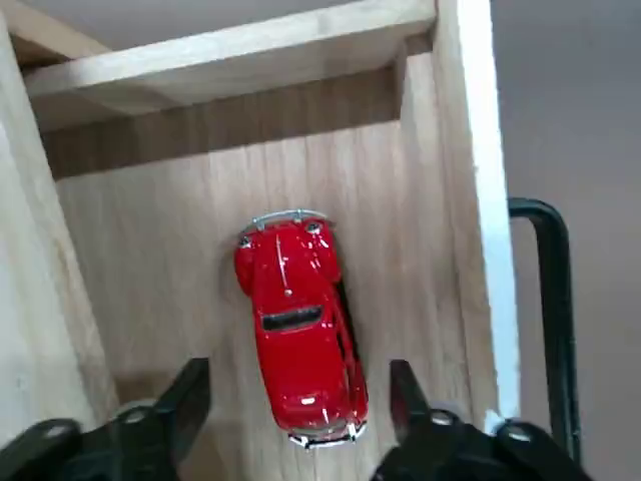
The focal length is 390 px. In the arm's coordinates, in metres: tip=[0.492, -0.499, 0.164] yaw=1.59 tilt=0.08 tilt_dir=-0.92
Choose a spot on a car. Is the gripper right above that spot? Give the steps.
Car: pixel (285, 258)
Spot straight below the gripper: (306, 354)
Gap right in the picture ≈ -0.010 m
Gap up in the picture ≈ 0.042 m
Picture right, in the arm's axes = (cos(yaw), sin(yaw)) = (cos(1.59), sin(1.59)) = (-0.019, 1.000)
Picture up, in the arm's axes = (-sin(yaw), cos(yaw)) = (-1.000, -0.019)
Move = gap right × picture right + gap up × picture up = -0.010 × (-0.019, 1.000) + 0.042 × (-1.000, -0.019) = (-0.042, -0.011) m
Goal = tip + move = (0.492, -0.499) + (-0.042, -0.011) = (0.450, -0.510) m
Length of the move = √((-0.042)² + (-0.011)²) = 0.043 m
Lined up (within 0.02 m)? 0.043 ≥ 0.02, so no
